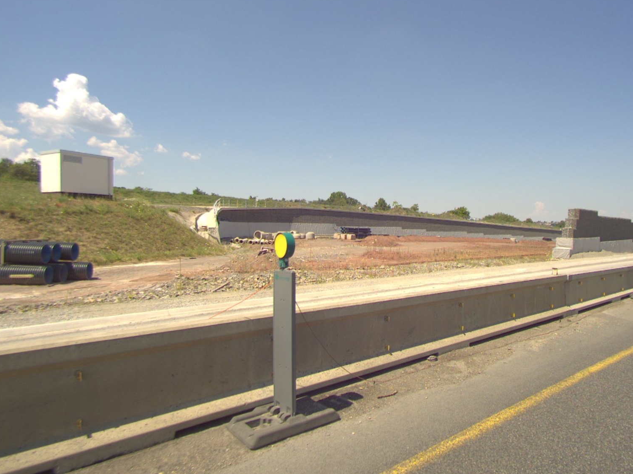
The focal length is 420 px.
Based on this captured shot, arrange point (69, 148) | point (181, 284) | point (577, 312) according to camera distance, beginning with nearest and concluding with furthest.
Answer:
1. point (577, 312)
2. point (181, 284)
3. point (69, 148)

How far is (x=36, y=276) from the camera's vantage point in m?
15.1

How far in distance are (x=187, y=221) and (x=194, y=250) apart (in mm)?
12085

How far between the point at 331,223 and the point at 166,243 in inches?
1914

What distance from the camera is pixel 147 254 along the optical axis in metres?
25.1

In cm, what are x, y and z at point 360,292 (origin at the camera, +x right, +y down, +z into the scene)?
(120, 145, 1128)

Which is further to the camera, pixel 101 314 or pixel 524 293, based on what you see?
pixel 101 314

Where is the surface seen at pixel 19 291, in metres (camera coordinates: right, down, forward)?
(-9.26, 1.66, 13.68)

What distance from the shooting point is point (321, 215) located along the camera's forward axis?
74.6 metres

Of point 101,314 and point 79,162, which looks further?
point 79,162

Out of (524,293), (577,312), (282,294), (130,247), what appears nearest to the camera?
(524,293)

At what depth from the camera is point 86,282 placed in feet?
52.4

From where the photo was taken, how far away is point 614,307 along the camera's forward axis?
864cm

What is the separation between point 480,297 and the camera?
5939 millimetres

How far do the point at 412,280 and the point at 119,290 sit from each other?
9376 millimetres

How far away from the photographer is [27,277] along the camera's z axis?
15.0 metres

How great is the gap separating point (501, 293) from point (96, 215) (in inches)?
1040

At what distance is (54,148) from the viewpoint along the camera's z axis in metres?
30.0

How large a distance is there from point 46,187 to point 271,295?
1091 inches

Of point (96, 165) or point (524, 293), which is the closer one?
point (524, 293)

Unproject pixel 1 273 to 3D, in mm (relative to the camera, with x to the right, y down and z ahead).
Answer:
(-10701, 1195, 14964)

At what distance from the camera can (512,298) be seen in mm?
6559

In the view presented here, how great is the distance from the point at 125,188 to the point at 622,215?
69.0m
